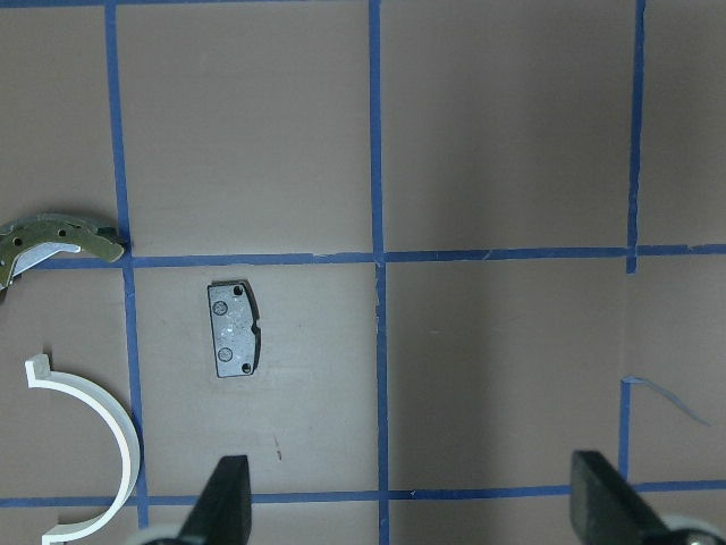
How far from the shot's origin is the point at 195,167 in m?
0.490

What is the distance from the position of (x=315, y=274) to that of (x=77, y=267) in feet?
0.740

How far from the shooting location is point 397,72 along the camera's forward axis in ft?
1.585

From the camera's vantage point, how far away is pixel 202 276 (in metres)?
0.501

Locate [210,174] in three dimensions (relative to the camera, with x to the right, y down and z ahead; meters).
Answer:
(-0.145, -0.094, 0.491)

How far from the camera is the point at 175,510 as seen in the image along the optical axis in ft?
1.724

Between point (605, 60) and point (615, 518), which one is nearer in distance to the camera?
point (615, 518)

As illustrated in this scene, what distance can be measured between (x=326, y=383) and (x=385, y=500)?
13.4 cm

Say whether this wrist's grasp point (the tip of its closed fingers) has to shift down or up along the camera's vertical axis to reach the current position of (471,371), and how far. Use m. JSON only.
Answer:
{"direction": "down", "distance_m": 0.038}

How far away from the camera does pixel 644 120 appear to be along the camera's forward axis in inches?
19.33

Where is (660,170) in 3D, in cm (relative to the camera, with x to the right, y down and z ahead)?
(27.8, -9.8, 49.6)

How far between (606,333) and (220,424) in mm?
387

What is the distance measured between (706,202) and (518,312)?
0.206m

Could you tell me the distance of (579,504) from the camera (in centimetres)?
14.0

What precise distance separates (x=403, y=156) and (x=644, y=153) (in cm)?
22.8

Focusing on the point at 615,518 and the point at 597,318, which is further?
the point at 597,318

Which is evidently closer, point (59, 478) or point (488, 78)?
point (488, 78)

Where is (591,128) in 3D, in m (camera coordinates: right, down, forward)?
(0.211, -0.136, 0.491)

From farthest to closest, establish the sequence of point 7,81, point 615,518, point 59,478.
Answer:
point 59,478 → point 7,81 → point 615,518

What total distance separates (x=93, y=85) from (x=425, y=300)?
14.42 inches

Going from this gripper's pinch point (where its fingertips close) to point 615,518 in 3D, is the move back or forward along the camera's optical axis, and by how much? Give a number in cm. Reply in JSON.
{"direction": "back", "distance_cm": 4.2}

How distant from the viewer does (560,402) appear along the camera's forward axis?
519 mm

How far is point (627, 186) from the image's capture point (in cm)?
49.7

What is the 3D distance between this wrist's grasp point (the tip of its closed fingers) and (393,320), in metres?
0.348

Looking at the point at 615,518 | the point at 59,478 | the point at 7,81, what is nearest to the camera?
the point at 615,518

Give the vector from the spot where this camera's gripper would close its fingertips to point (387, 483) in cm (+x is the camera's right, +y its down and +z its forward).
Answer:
(0.9, 15.1, 36.5)

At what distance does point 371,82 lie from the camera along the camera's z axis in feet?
1.588
